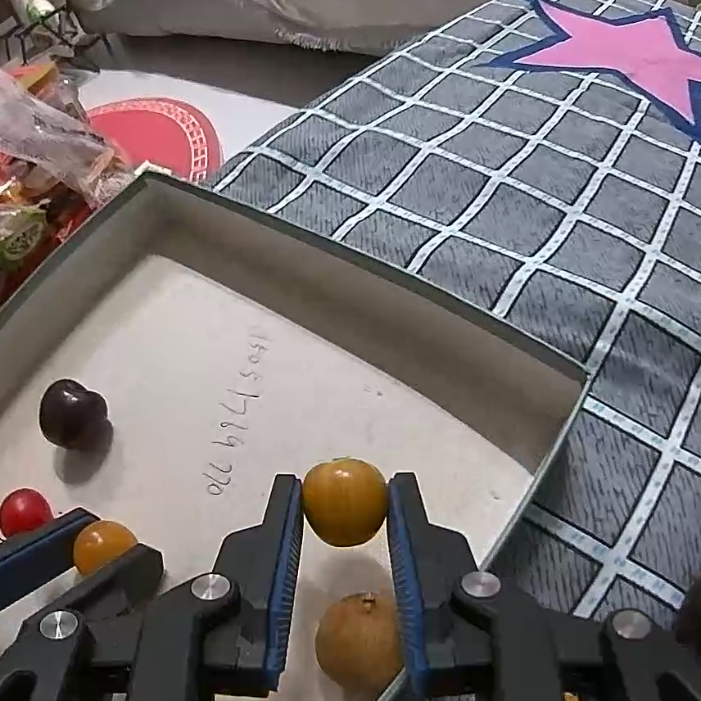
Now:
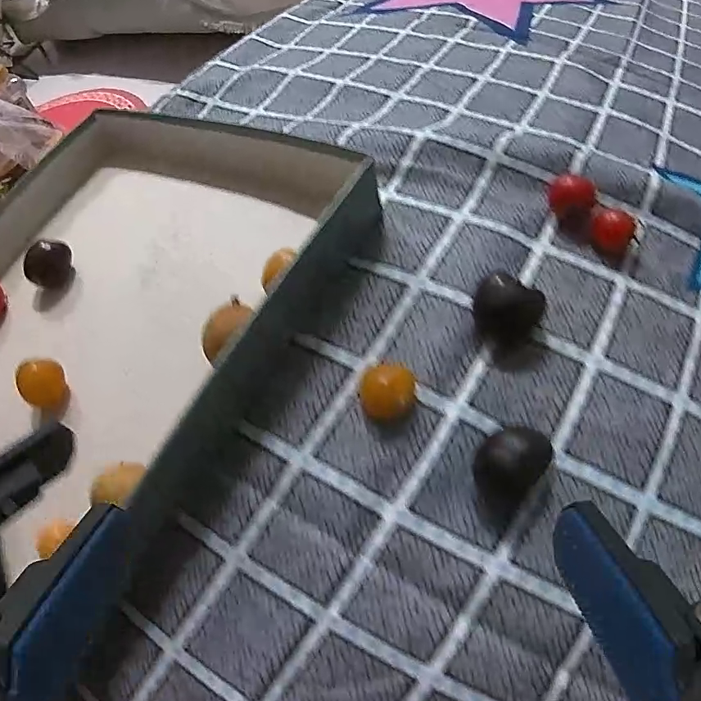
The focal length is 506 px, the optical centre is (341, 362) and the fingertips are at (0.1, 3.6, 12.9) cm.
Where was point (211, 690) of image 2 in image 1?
out of view
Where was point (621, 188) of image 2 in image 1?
out of view
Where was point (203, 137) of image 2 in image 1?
[306, 253]
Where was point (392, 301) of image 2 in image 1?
[580, 588]
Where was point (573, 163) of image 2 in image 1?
out of view
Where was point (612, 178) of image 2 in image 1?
out of view
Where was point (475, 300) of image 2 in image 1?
[682, 599]
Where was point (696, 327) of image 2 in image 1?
out of view
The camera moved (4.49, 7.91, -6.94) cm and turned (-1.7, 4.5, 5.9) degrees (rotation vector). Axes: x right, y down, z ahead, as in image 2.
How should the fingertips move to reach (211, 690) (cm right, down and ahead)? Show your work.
In image 1: out of view, so can't triangulate
Depth by eye: about 14.1 cm
Right of the camera: about -4.4 cm
Down from the camera: about 11.2 cm
Offset = (right, down, depth) - fingertips = (-4.4, 11.2, 14.1) - (0.1, 3.6, 12.9) = (-4.5, 7.6, 1.2) cm
Would closing now pinch that exact spot? no
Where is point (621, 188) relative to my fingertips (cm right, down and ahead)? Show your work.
In image 1: out of view, so can't triangulate
Depth by eye: about 20.2 cm
Right of the camera: about 13.2 cm
Down from the camera: about -8.2 cm
Offset = (right, down, depth) - fingertips = (13.2, -8.2, 20.2) - (0.1, 3.6, 12.9) = (13.1, -11.8, 7.3) cm
Would closing now pinch that exact spot? no
